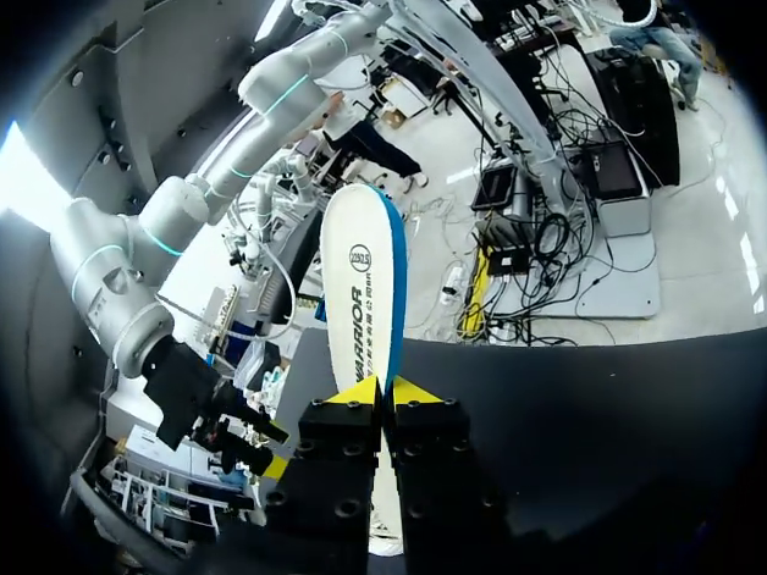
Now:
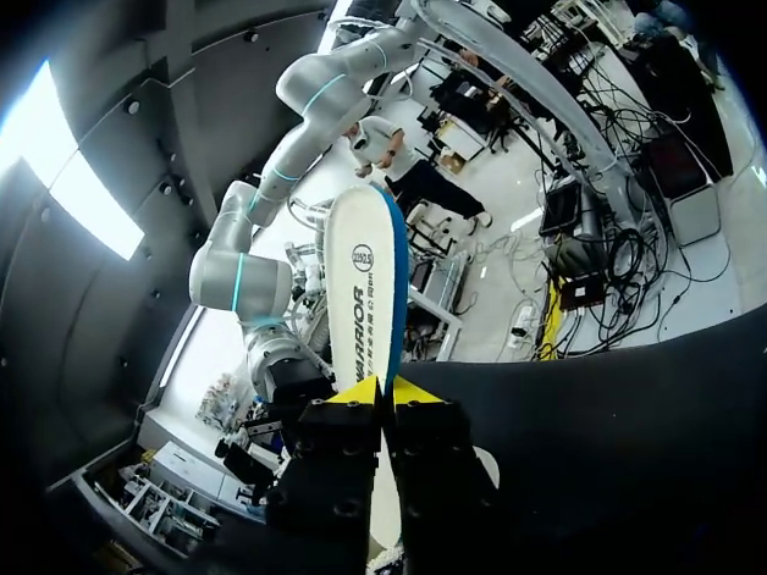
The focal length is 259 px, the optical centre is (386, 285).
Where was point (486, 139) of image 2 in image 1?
[430, 100]
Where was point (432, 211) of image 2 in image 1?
[369, 167]
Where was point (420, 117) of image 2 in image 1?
[365, 70]
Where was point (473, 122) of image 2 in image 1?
[419, 83]
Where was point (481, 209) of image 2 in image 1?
[418, 170]
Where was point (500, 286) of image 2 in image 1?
[432, 245]
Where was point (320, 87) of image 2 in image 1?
[284, 90]
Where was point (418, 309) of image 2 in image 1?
hidden
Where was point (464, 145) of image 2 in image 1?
[407, 103]
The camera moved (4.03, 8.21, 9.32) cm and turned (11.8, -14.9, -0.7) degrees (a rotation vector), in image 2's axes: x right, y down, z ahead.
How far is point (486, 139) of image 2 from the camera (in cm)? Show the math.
Same point in image 1: (430, 100)
Lens distortion: too large to triangulate
Depth ≈ 316.5 cm
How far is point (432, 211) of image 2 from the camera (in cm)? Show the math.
Same point in image 1: (369, 167)
Lens distortion: too large to triangulate
Depth ≈ 358.2 cm
